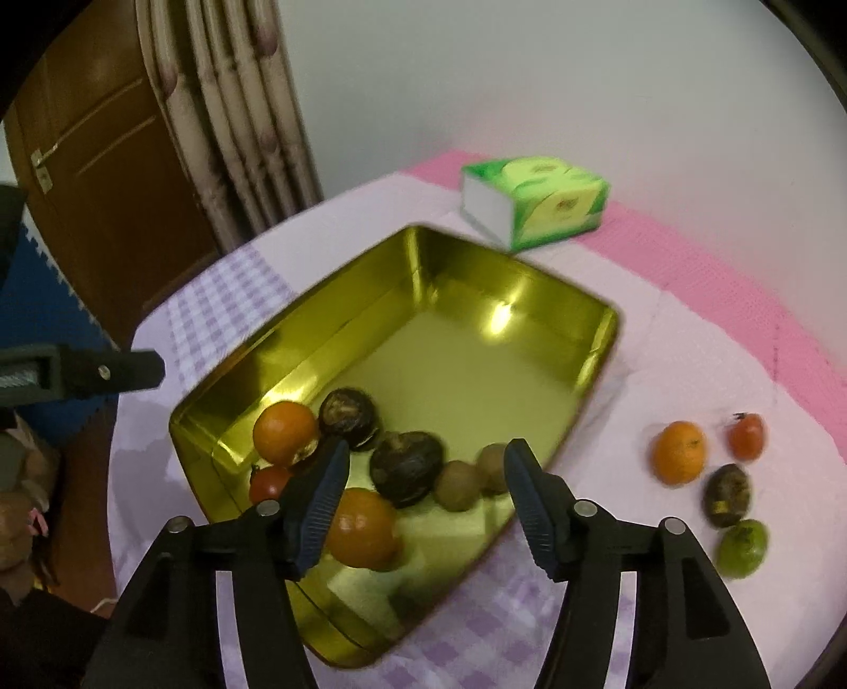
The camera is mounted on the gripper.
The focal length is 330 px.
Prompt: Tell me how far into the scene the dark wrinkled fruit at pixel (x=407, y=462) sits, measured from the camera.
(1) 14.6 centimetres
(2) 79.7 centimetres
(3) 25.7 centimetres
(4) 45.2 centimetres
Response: 1

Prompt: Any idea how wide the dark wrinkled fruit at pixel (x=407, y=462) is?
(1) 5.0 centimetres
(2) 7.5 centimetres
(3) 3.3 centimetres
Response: 3

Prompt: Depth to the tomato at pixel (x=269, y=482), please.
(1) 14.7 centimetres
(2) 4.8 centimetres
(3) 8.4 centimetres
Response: 1

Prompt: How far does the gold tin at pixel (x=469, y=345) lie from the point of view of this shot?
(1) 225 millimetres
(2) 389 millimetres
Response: 1

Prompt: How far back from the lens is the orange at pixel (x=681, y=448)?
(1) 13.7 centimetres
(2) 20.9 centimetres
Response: 1

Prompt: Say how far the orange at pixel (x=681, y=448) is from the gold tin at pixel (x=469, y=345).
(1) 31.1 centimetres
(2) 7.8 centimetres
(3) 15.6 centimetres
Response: 3

